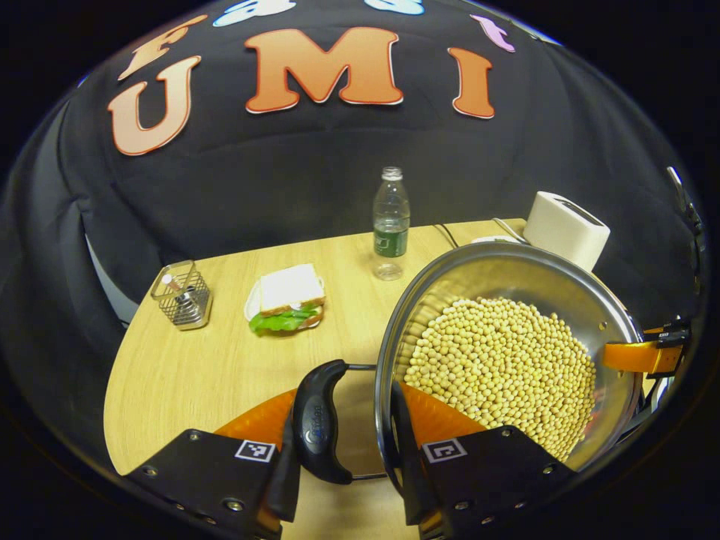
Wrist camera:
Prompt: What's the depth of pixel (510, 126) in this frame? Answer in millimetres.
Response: Pixel (510, 126) sits about 396 millimetres away.

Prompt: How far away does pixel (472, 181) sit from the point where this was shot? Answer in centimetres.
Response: Close to 48.9 centimetres.

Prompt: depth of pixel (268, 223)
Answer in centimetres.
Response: Roughly 50.7 centimetres from the viewpoint.

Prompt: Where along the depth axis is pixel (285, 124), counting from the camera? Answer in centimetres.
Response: The depth is 38.1 centimetres.

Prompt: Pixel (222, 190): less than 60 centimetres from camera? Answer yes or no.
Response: yes

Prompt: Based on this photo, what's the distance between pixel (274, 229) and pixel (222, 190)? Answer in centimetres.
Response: They're about 16.4 centimetres apart.

